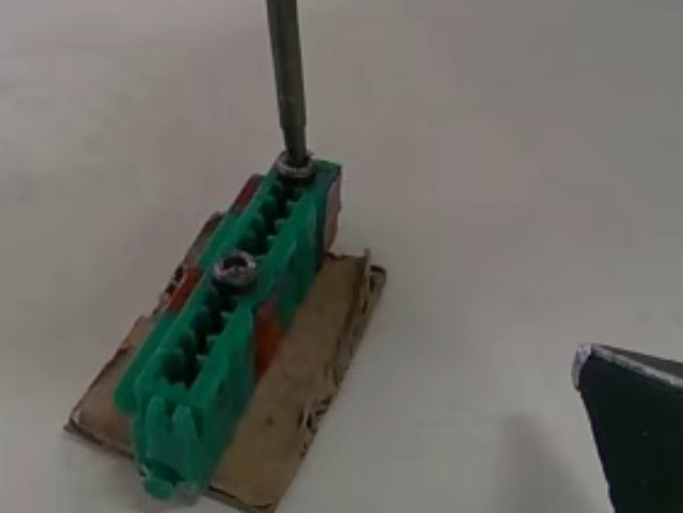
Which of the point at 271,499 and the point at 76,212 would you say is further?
the point at 76,212

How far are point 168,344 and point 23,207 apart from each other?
0.047m

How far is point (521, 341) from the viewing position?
12.3 centimetres

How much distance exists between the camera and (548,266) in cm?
13.2

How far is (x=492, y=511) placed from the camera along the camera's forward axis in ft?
0.351

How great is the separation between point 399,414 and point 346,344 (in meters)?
0.011

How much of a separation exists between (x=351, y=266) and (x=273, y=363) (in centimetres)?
1.9

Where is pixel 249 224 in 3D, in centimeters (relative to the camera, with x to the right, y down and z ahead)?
(-1.1, -0.4, 11.4)

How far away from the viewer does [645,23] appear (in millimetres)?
172

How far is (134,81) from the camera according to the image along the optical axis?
158mm

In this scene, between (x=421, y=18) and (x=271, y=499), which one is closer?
(x=271, y=499)

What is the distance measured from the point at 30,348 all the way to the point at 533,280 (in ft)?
0.216

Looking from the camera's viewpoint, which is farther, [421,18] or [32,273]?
[421,18]

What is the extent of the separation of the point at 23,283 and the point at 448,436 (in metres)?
0.060

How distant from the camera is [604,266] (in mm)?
132

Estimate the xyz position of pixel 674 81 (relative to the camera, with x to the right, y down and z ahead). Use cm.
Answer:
(5.1, -2.7, 16.0)

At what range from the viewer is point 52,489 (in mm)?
106

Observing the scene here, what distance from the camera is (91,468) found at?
10.8 centimetres

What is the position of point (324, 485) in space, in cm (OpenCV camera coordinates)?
(-0.2, 2.6, 10.8)

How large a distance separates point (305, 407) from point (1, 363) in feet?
0.129

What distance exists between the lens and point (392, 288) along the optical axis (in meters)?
0.128

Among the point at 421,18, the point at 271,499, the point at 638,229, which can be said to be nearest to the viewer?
the point at 271,499

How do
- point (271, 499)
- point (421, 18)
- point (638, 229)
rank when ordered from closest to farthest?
point (271, 499), point (638, 229), point (421, 18)
